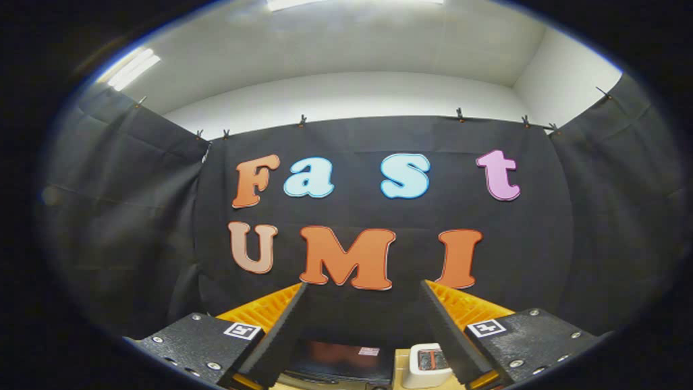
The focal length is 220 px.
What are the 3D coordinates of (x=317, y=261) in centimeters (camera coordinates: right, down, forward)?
(-11.8, 29.7, 82.9)

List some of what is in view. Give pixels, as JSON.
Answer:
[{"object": "small white toaster", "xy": [426, 366]}, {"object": "toaster oven", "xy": [339, 368]}]

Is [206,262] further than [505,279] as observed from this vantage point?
Yes

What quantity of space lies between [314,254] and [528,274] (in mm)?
928

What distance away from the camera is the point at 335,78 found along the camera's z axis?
2.140 m

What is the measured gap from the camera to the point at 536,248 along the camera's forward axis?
67.4 cm

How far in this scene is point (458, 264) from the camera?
72.4 cm

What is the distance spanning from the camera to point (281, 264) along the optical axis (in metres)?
0.875

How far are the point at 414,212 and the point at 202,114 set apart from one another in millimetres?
2808

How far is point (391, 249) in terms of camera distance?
0.788m

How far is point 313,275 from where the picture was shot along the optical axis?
0.815 metres

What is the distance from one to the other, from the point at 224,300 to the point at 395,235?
37.28 inches

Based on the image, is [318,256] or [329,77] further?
[329,77]

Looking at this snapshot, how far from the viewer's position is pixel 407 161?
2.921ft

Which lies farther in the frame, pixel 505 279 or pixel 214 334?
pixel 505 279

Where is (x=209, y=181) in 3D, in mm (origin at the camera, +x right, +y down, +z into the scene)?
(-799, -100, 1109)

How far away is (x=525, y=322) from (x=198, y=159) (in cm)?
161.1

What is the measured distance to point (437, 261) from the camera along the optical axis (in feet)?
2.455
